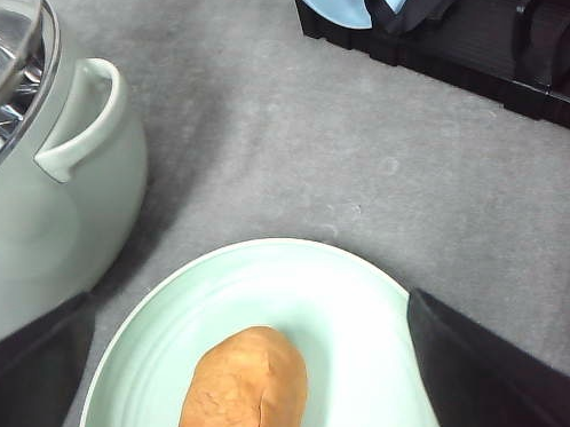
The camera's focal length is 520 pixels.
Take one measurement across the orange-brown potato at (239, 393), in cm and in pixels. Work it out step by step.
Actual size: about 6.2 cm
Edges: (187, 393), (307, 393)
Apparent size = 307 - 187 = 120 px
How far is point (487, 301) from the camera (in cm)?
28.7
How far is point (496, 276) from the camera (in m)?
0.293
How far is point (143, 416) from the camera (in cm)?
29.9
